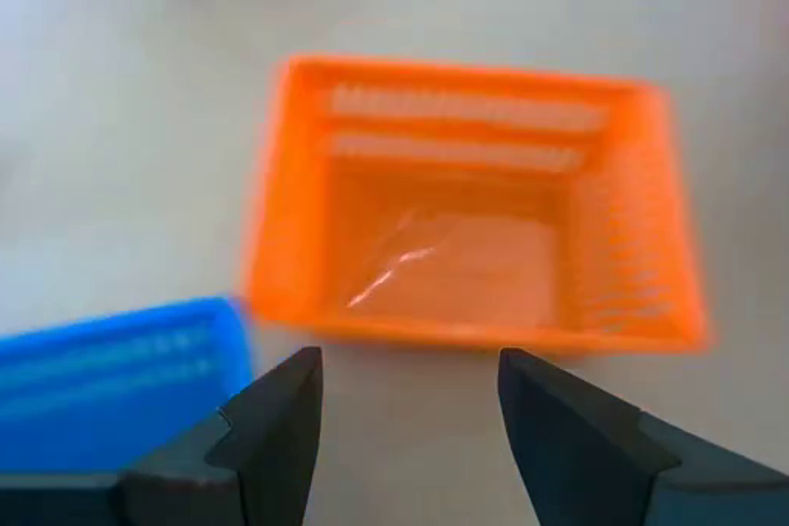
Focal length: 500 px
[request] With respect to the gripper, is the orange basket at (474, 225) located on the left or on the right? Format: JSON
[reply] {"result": "right"}
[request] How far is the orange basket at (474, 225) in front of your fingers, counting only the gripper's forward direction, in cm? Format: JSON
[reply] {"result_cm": 14.1}
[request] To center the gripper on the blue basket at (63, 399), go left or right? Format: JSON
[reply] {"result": "left"}
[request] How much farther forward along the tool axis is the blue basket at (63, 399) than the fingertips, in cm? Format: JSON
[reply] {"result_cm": 7.3}
